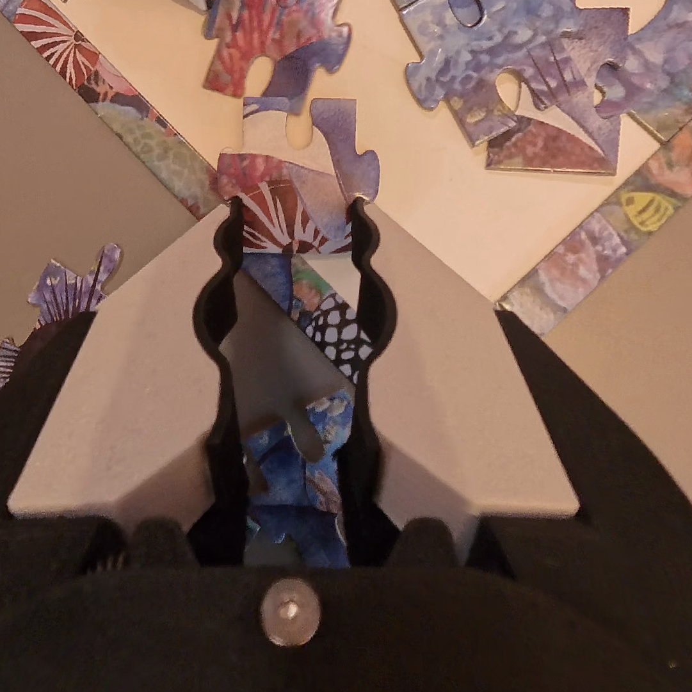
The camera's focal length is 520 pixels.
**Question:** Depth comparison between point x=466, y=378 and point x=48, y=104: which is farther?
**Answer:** point x=48, y=104

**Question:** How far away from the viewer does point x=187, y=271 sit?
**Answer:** 9.8cm

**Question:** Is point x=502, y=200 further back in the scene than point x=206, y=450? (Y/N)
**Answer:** Y

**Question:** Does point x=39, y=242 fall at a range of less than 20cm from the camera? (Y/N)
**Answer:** Y

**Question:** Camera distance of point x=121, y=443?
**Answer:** 7.0cm

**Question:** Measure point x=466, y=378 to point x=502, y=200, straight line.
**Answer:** 8.5cm

